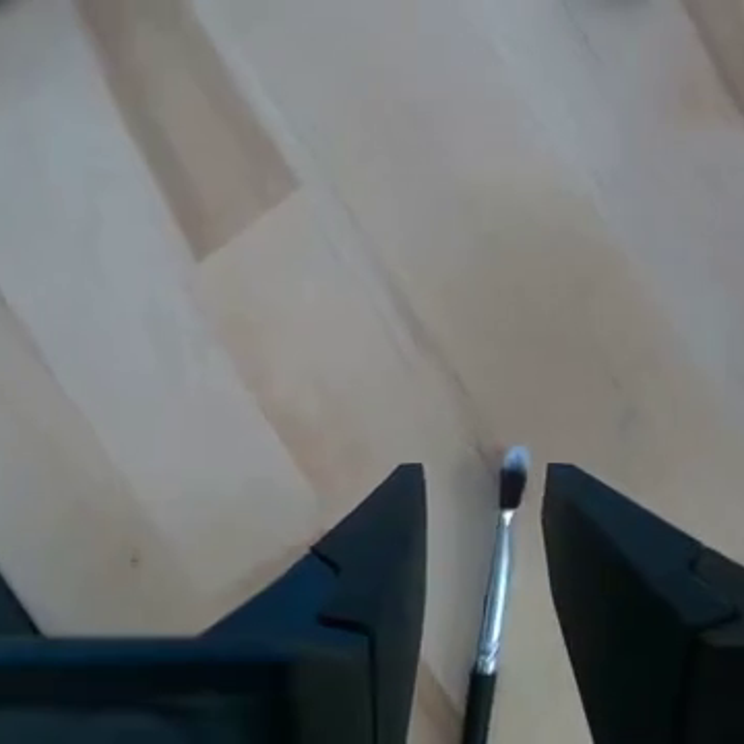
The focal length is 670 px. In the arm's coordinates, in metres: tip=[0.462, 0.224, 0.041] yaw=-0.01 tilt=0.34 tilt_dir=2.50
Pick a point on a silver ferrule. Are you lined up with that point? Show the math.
Silver ferrule: pixel (503, 559)
Going straight down, the gripper lands at: (529, 427)
Gap right in the picture ~ -0.006 m
Gap up in the picture ~ -0.031 m
Picture right, in the arm's axes = (cos(yaw), sin(yaw)) = (cos(-0.01), sin(-0.01)) = (1.000, -0.010)
Picture up, in the arm's axes = (-sin(yaw), cos(yaw)) = (0.010, 1.000)
Move = gap right * picture right + gap up * picture up = -0.006 * (1.000, -0.010) + (-0.031) * (0.010, 1.000) = (-0.006, -0.031) m
Target = tip + move = (0.462, 0.224) + (-0.006, -0.031) = (0.456, 0.193) m
Length of the move = sqrt((-0.006)**2 + (-0.031)**2) = 0.032 m
Lined up (within 0.02 m)? 0.032 >= 0.02, so no
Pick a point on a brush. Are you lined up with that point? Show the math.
Brush: pixel (515, 463)
Going straight down, the gripper lands at: (529, 427)
Gap right in the picture ~ -0.003 m
Gap up in the picture ~ -0.008 m
Picture right, in the arm's axes = (cos(yaw), sin(yaw)) = (cos(-0.01), sin(-0.01)) = (1.000, -0.010)
Picture up, in the arm's axes = (-sin(yaw), cos(yaw)) = (0.010, 1.000)
Move = gap right * picture right + gap up * picture up = -0.003 * (1.000, -0.010) + (-0.008) * (0.010, 1.000) = (-0.003, -0.008) m
Target = tip + move = (0.462, 0.224) + (-0.003, -0.008) = (0.459, 0.216) m
Length of the move = sqrt((-0.003)**2 + (-0.008)**2) = 0.009 m
Lined up (within 0.02 m)? 0.009 < 0.02, so yes
